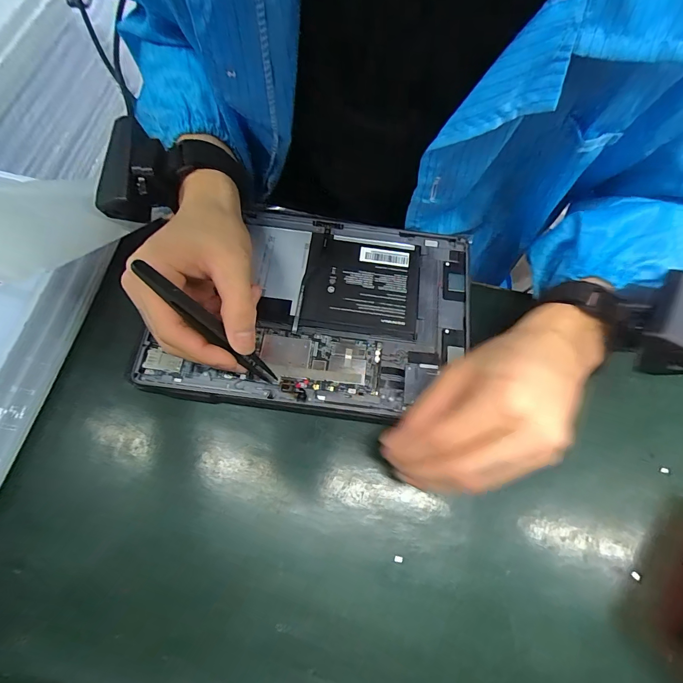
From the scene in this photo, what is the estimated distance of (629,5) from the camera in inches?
6.15

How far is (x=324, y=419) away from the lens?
1.003 ft

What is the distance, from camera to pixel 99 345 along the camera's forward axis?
0.330 meters

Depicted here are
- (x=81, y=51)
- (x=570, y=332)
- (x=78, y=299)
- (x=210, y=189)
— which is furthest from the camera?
(x=81, y=51)

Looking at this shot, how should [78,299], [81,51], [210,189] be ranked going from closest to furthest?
[210,189] → [78,299] → [81,51]

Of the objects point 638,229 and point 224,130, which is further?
point 224,130

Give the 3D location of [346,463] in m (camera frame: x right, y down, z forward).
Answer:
(0.004, 0.097, 0.294)

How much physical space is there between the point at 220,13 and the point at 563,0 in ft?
0.531

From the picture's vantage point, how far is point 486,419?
0.200m

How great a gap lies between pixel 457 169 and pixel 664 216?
0.486 ft

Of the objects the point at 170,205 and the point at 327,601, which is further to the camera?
the point at 170,205

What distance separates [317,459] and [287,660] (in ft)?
0.423

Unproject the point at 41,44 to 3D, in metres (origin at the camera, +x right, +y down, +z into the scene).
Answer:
(-0.394, -0.390, 0.486)

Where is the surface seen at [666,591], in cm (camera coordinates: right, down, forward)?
(24.1, 18.5, 27.4)

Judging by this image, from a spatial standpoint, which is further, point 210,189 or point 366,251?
point 366,251

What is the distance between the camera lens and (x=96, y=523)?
281 mm

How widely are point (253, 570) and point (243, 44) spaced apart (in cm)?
33.5

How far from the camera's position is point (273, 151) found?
0.299m

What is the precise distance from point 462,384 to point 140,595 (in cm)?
26.6

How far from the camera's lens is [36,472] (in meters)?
0.286

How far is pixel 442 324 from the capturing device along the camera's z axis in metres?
0.311

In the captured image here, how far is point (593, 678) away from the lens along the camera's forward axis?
0.826 feet

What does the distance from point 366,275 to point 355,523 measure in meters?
0.199
